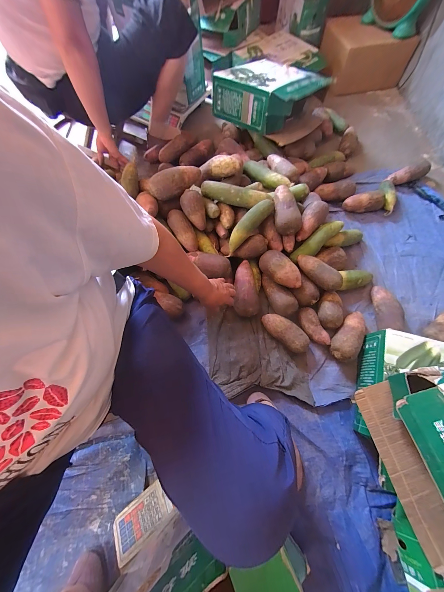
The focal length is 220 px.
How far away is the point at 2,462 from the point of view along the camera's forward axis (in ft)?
0.638

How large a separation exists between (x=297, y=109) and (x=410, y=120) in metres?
0.602

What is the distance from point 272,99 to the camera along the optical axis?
76.2 centimetres

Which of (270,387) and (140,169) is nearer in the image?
(270,387)

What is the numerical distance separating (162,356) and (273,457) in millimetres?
178

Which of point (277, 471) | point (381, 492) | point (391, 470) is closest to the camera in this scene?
point (277, 471)

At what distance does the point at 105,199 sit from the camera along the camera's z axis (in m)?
0.180

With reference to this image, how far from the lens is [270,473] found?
8.84 inches

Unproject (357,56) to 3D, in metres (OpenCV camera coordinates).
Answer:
(0.607, -1.079, 1.010)

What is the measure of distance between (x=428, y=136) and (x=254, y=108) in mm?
805

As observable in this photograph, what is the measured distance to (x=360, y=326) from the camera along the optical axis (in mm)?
658

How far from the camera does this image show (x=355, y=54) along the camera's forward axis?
3.303ft

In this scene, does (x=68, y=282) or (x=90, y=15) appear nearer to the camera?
(x=68, y=282)

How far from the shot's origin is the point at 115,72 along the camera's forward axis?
77.9cm

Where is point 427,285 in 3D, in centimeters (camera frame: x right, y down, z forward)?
(68.9, -3.6, 75.5)

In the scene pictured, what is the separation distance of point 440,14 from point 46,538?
214.7 cm

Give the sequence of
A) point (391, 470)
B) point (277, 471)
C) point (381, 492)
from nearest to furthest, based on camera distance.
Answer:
point (277, 471) → point (391, 470) → point (381, 492)

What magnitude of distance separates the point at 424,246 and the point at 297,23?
1.265 metres

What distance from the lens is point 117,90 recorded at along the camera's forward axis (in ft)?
2.667

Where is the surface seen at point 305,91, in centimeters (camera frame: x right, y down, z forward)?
(28.8, -70.5, 77.4)

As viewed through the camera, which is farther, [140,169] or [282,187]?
[140,169]

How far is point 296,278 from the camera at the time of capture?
673 mm

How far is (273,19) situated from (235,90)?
111.0cm
